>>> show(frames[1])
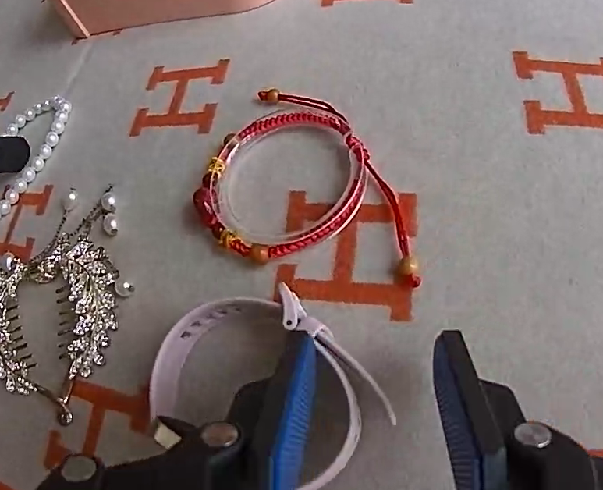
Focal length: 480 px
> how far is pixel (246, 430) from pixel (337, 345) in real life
Straight line: 6.3 cm.
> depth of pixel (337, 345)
About 14.5 cm.
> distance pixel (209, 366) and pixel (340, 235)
Looks like 6.3 cm.
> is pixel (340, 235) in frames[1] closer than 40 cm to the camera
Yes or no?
Yes.
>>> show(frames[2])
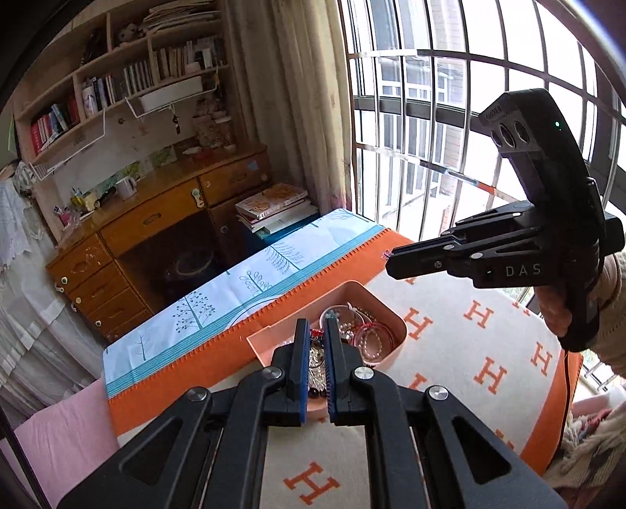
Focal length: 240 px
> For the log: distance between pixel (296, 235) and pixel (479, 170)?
Roughly 57.9 cm.
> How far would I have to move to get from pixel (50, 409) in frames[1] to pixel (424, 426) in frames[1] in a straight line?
Straight line: 14.5 cm.
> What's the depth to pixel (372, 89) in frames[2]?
Around 75.1 cm.
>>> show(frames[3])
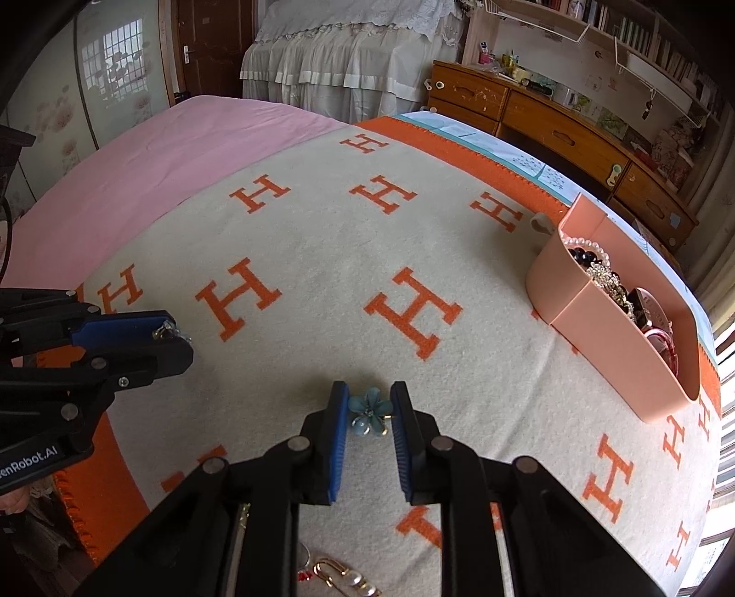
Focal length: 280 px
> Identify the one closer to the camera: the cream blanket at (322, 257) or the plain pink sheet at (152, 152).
The cream blanket sits closer.
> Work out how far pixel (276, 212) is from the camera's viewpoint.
Roughly 20.5 cm from the viewpoint.
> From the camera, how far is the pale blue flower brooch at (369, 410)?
Estimated at 11.8 cm.
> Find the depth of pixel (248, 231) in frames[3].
Around 19.2 cm.
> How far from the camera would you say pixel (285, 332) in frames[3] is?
Close to 14.8 cm.
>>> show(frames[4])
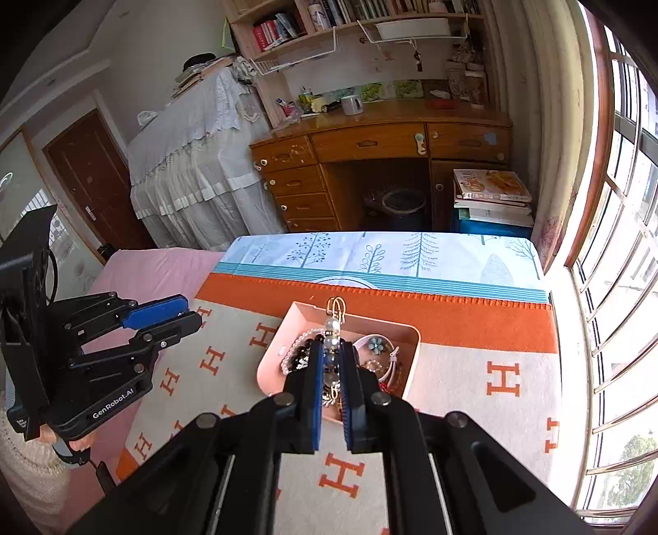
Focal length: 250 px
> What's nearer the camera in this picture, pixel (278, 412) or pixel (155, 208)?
That would be pixel (278, 412).
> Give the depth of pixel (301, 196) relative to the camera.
Roughly 126.3 cm.
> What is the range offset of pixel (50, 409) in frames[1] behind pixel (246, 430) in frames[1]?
8.2 cm, approximately.
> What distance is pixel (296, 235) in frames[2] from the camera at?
Looks like 54.1 cm.
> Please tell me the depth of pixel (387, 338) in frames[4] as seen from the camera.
Estimated at 31.2 cm.
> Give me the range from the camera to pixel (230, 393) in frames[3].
Roughly 12.7 cm from the viewpoint.
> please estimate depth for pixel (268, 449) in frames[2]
Depth: 22.5 cm.
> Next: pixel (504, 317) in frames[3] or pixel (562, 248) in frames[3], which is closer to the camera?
Pixel (562, 248) in frames[3].
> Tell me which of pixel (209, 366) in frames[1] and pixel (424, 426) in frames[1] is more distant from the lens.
Farther: pixel (209, 366) in frames[1]
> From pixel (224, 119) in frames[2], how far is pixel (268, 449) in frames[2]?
About 126.6 cm, straight-line.
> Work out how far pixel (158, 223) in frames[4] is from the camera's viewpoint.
Roughly 181.0 cm.
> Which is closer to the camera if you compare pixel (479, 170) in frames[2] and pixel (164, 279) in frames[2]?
Pixel (479, 170) in frames[2] is in front.
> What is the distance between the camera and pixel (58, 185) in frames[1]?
About 21.6 cm from the camera.
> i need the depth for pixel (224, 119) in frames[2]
Estimated at 97.9 cm.
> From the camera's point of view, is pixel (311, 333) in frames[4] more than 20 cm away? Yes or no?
Yes.
